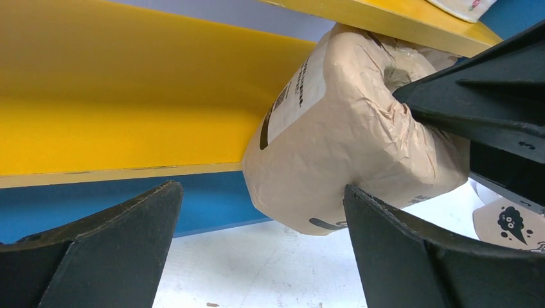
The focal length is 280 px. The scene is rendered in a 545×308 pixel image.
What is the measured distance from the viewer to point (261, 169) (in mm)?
186

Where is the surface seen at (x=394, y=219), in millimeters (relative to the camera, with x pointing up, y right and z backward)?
(-21, 41, -93)

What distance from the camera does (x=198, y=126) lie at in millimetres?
222

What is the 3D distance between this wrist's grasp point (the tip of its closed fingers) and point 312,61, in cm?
7.6

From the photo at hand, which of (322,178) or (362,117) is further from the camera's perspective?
(322,178)

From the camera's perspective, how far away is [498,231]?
0.481 metres

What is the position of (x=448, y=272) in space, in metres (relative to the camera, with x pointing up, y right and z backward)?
(-0.026, 0.040, -0.061)

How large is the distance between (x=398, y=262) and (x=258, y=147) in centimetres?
12.3

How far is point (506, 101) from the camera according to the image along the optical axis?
119 millimetres

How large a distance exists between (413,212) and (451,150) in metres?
0.385

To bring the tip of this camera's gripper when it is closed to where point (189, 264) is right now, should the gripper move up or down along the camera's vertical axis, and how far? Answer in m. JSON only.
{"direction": "down", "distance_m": 0.095}

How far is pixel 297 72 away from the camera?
0.558ft

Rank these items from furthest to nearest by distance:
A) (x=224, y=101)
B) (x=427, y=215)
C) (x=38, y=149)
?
(x=427, y=215)
(x=224, y=101)
(x=38, y=149)

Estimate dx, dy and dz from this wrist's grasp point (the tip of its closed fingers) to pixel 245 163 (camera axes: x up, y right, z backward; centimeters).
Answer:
(1.3, -1.4, -6.0)

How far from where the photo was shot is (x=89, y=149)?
6.91 inches

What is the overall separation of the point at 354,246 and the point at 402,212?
1.51 inches

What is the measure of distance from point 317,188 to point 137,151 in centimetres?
12.2

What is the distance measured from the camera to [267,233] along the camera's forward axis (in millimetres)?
348

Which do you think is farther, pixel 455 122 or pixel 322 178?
pixel 322 178

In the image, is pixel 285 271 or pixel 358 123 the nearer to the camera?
pixel 358 123

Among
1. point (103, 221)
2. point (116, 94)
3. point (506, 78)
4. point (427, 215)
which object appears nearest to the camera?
point (103, 221)

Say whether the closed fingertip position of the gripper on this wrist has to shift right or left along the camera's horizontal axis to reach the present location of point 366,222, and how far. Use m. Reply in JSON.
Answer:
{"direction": "right", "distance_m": 0.044}

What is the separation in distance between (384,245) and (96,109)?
0.201 m

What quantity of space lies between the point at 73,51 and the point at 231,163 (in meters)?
0.152

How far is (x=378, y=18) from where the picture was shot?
5.58 inches

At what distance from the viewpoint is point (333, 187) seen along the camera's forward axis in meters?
0.152

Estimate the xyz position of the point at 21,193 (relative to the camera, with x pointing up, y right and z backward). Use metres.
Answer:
(-0.034, -0.237, -0.261)
